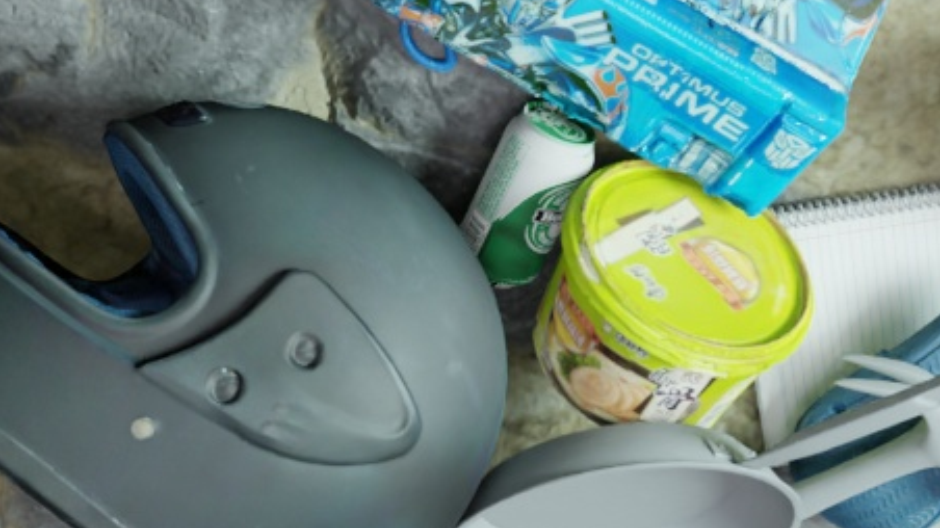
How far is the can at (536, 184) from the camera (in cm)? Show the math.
Edges: (570, 119), (490, 284)
Real span ≈ 10.2 cm
Span in pixels = √((570 - 490)² + (284 - 119)²) = 183 px
Focal length ≈ 1910 px
Distance = focal length × real span / span in pixels = 1910 × 10.2 / 183 = 106.5 cm
